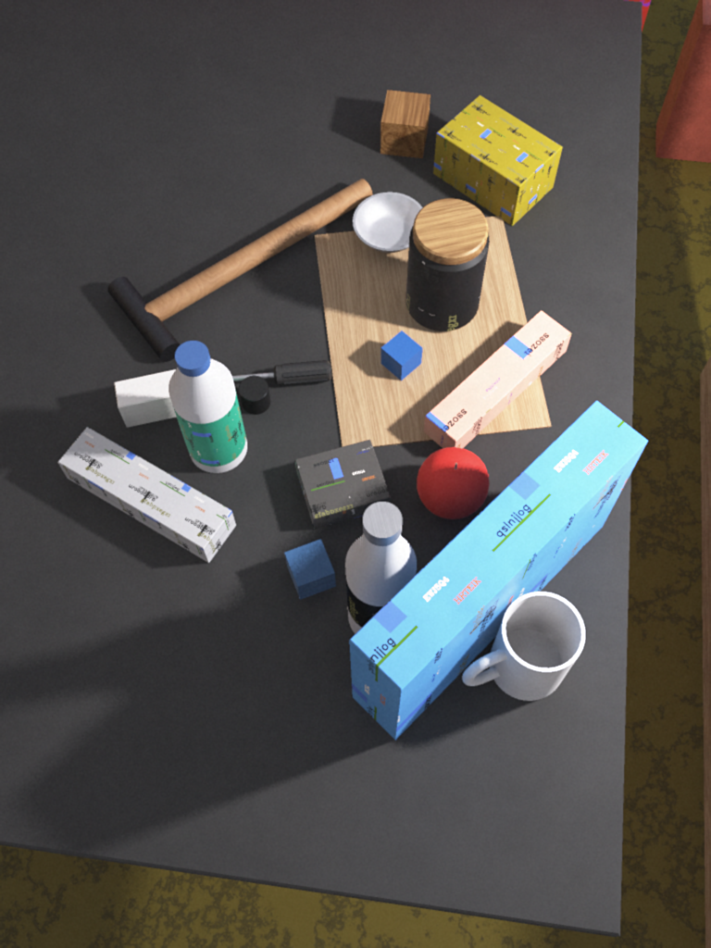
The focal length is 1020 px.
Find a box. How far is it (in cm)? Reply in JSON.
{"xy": [491, 569], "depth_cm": 80.3}
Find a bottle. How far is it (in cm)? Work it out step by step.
Pixel: (207, 409)
Opposite edges: (176, 414), (236, 399)
Apparent size = sqrt((236 - 176)^2 + (414 - 399)^2) = 62 px
Actual size: about 5.7 cm
Distance from the camera = focal length * actual size / apparent size = 1020 * 5.7 / 62 = 93.8 cm
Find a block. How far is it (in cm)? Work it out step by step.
Pixel: (401, 355)
Opposite edges: (388, 342), (415, 369)
Apparent size = sqrt((415 - 388)^2 + (369 - 342)^2) = 38 px
Actual size: about 4.1 cm
Distance from the camera = focal length * actual size / apparent size = 1020 * 4.1 / 38 = 110.1 cm
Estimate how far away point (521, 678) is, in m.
0.89
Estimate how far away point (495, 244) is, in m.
1.17
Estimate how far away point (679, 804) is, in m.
1.76
